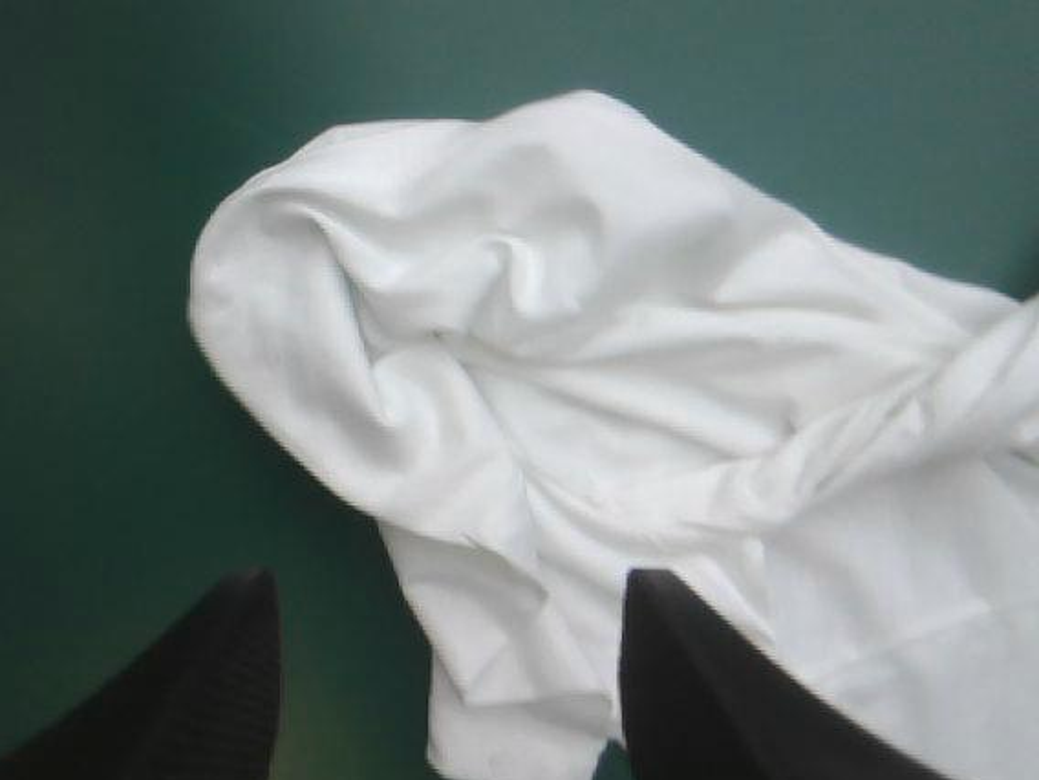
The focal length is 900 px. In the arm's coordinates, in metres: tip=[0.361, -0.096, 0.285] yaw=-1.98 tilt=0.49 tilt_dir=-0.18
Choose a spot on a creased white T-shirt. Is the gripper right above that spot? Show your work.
Creased white T-shirt: at (553, 346)
Spot straight below the gripper: (522, 545)
Offset right in the picture ≈ 0.014 m
Offset up in the picture ≈ 0.070 m
Picture right, in the arm's axes = (cos(yaw), sin(yaw)) = (cos(-1.98), sin(-1.98)) = (-0.398, -0.917)
Picture up, in the arm's axes = (-sin(yaw), cos(yaw)) = (0.917, -0.398)
Move = offset right * picture right + offset up * picture up = 0.014 * (-0.398, -0.917) + 0.070 * (0.917, -0.398) = (0.059, -0.041) m
New position = tip + move = (0.361, -0.096) + (0.059, -0.041) = (0.420, -0.137) m
Length of the move = sqrt(0.059^2 + (-0.041)^2) = 0.072 m
Lined up (within 0.02 m)? 0.072 >= 0.02, so no
